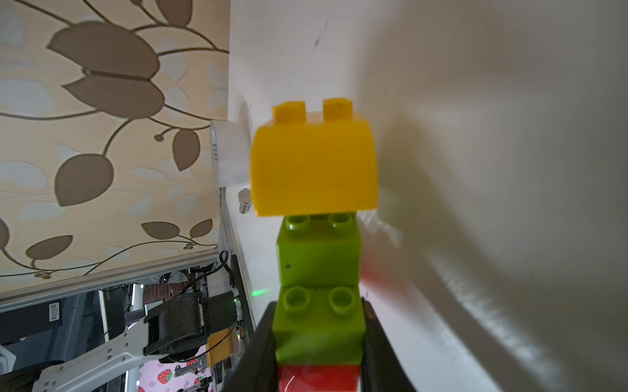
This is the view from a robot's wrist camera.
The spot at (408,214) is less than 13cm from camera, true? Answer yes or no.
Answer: Yes
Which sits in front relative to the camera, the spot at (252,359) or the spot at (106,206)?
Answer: The spot at (252,359) is in front.
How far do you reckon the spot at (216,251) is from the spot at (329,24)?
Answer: approx 80.6cm
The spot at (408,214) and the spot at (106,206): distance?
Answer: Just about 67.5cm.
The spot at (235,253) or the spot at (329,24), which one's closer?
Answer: Going with the spot at (329,24).
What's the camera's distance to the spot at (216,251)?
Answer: Roughly 78.2cm from the viewpoint.
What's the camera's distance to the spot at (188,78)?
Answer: I'd estimate 41.9cm.
